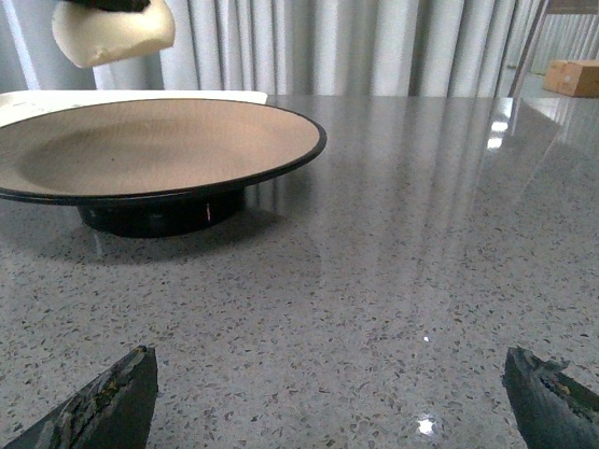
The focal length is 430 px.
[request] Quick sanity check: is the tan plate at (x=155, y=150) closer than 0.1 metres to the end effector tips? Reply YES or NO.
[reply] NO
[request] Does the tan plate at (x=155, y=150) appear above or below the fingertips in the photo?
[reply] above
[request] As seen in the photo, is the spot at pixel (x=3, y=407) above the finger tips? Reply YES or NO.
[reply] NO
